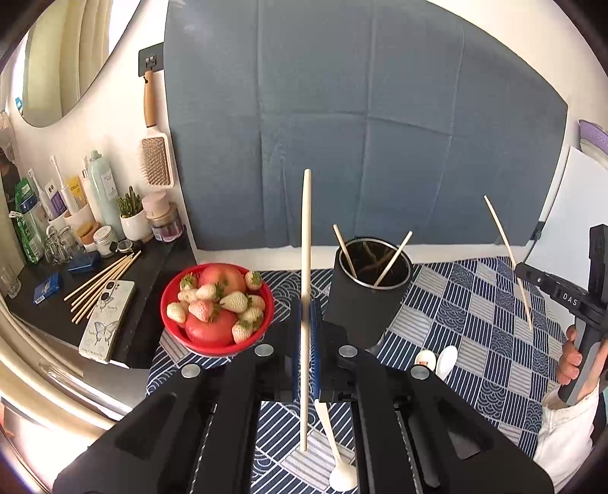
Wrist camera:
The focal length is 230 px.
Camera-wise, the spot at (339, 331) or the spot at (178, 209), which is closer?

The spot at (339, 331).

Camera-wise, the spot at (286, 334) or the spot at (145, 326), which is closer?

The spot at (286, 334).

Camera-wise, the spot at (155, 179) or the spot at (288, 361), which is closer?

The spot at (288, 361).

How far from the camera would you say the spot at (371, 281) is, in cm?

35.3 centimeters.

